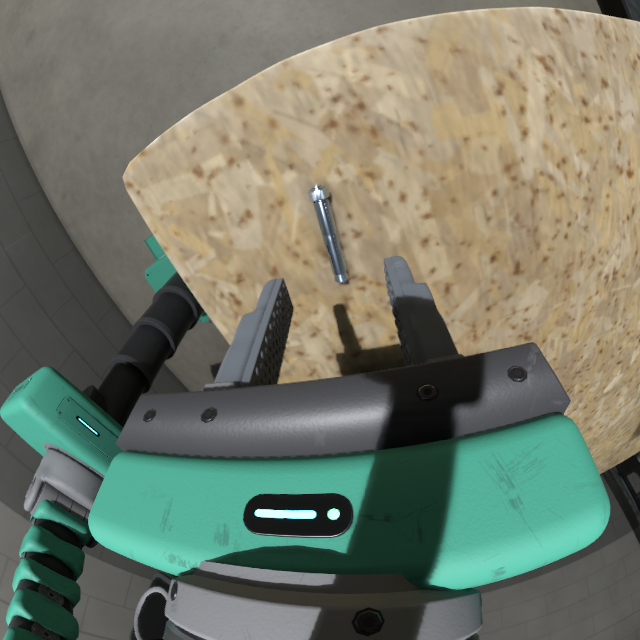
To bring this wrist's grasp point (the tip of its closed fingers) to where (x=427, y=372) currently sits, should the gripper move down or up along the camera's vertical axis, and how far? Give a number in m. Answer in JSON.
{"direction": "down", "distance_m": 0.030}

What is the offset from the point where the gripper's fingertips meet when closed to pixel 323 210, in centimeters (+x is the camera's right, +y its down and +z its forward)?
(-0.6, -6.7, 7.1)

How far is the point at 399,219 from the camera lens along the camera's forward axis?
235 millimetres

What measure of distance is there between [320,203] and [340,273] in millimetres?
64

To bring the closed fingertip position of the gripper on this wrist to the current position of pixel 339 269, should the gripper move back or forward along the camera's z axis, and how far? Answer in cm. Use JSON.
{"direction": "forward", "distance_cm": 10.1}

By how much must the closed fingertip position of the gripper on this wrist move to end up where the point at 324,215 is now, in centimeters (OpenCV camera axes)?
(-0.5, -6.4, 7.4)

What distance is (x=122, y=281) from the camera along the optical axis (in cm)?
135.0

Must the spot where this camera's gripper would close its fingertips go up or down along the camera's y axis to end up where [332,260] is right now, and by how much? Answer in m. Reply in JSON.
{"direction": "up", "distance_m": 0.032}

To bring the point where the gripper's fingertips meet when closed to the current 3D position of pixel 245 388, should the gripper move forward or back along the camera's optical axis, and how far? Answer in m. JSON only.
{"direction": "back", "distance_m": 0.080}

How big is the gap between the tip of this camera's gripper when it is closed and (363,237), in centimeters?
11.3

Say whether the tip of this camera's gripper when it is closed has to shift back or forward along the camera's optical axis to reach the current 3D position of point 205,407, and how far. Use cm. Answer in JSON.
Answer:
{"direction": "back", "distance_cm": 8.2}

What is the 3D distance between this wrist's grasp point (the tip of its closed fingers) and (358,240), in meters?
0.11

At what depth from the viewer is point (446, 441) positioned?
4.8 cm

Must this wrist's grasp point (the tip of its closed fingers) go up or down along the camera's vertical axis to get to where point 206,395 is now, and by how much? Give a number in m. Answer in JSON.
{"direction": "down", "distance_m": 0.038}

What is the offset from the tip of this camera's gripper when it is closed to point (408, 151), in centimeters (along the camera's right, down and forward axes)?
(6.0, -11.3, 4.9)

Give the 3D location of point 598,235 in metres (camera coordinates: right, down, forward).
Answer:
(0.299, -0.091, 0.214)

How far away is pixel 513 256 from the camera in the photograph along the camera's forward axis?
24.3cm

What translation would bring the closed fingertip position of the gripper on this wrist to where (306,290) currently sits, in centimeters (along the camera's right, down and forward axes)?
(-2.1, -1.0, 13.0)
